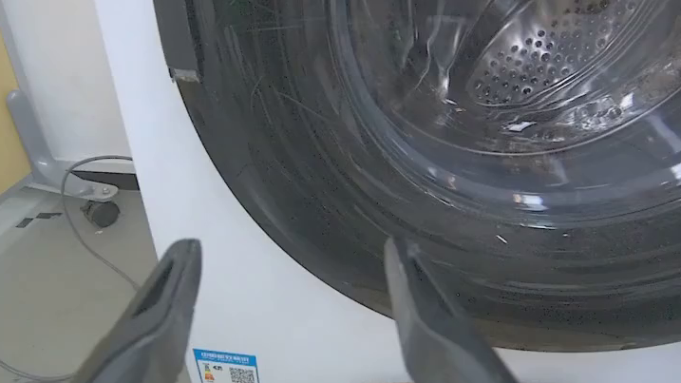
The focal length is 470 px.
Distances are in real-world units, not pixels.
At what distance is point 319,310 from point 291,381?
11.7 cm

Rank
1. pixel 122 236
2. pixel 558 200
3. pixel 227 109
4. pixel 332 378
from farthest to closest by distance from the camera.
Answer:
pixel 122 236 → pixel 332 378 → pixel 558 200 → pixel 227 109

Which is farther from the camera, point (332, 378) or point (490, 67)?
point (332, 378)

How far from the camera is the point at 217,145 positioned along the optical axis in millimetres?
303

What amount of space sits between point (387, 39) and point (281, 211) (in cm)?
13.9

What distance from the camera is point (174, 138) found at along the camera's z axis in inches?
13.32

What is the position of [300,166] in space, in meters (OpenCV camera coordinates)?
(-0.028, -0.016, 0.319)

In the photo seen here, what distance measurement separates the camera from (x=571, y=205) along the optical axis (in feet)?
1.179

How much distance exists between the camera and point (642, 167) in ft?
1.144

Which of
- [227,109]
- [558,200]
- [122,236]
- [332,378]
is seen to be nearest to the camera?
[227,109]

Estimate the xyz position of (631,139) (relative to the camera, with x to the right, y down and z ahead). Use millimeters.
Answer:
(212, -38, 356)

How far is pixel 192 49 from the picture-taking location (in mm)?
264

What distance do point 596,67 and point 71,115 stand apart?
953 millimetres

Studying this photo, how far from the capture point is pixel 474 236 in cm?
35.0

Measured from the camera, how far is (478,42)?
1.102 feet

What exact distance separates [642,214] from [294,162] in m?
0.246

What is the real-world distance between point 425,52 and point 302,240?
0.523 ft

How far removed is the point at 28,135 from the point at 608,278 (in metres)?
1.021

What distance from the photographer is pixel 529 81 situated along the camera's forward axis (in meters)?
0.347

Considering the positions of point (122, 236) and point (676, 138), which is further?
point (122, 236)

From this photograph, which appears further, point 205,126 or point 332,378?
point 332,378

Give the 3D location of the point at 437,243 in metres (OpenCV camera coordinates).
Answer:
(0.070, 0.039, 0.347)

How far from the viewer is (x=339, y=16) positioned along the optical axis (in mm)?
305
